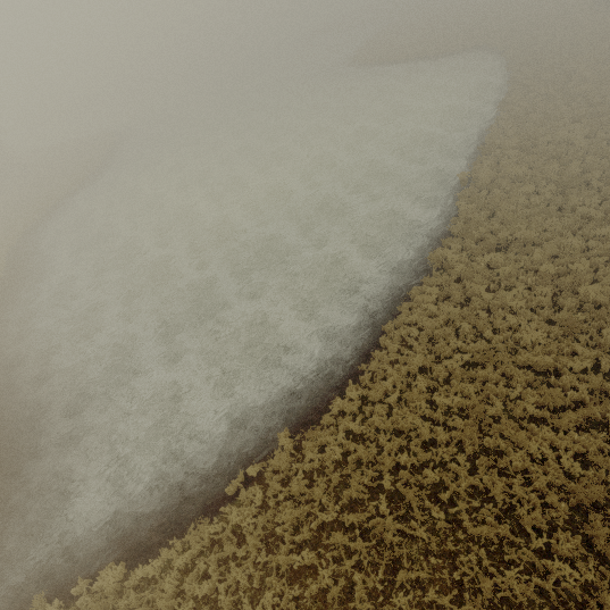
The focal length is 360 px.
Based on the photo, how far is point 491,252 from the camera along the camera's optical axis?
15886mm

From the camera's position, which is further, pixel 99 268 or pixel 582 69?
pixel 582 69

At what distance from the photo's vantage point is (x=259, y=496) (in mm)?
10575

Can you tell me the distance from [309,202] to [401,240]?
8184 millimetres

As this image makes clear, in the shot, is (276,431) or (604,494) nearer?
(604,494)

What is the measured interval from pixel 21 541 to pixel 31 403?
258 inches

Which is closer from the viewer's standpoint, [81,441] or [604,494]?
[604,494]

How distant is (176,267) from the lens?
22.6 m

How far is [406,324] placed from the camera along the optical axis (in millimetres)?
14843

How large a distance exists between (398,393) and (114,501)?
10.5m

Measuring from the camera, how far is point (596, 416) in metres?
10.6

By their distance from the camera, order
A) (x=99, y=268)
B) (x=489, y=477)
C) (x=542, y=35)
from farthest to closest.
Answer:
1. (x=542, y=35)
2. (x=99, y=268)
3. (x=489, y=477)

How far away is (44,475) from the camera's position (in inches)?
523

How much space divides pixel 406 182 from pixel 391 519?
2004 centimetres

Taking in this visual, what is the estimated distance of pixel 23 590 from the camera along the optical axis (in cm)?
1043

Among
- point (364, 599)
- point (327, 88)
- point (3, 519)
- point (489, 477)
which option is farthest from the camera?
point (327, 88)

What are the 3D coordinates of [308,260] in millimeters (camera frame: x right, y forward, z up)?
(147, 20040, 2387)
